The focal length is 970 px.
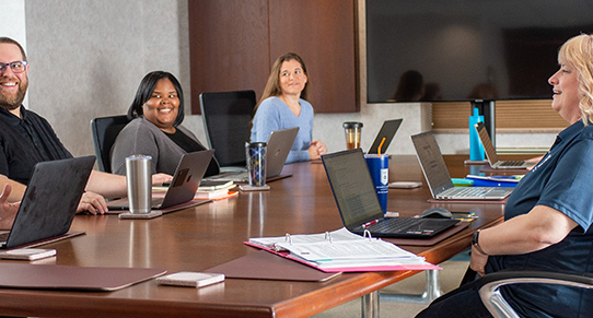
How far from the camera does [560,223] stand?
2.20 m

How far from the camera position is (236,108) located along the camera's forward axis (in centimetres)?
566

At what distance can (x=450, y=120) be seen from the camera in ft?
21.9

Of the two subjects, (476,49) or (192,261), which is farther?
(476,49)

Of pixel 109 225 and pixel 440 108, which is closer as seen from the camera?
pixel 109 225

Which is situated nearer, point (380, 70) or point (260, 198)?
point (260, 198)

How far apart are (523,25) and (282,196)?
3.25 m

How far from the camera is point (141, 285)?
180 cm

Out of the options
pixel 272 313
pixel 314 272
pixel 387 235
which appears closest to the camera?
pixel 272 313

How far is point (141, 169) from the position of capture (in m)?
2.81

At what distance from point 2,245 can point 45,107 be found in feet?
11.9

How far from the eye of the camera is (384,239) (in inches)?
91.6

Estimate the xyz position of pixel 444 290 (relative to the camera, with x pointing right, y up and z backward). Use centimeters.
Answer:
(81, -72, -530)

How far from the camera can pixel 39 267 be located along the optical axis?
1995mm

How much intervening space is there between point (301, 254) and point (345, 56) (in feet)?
15.1

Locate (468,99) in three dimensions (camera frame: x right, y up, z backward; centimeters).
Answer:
(107, 37, -615)

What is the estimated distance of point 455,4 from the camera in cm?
620

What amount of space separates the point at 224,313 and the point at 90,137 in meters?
4.80

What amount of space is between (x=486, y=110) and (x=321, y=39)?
1204mm

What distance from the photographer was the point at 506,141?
21.6 ft

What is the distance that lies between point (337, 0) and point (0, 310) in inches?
198

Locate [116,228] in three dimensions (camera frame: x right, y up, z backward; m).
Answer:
(-0.49, -0.19, -2.60)

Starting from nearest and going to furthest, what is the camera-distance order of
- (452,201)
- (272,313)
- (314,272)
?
(272,313), (314,272), (452,201)
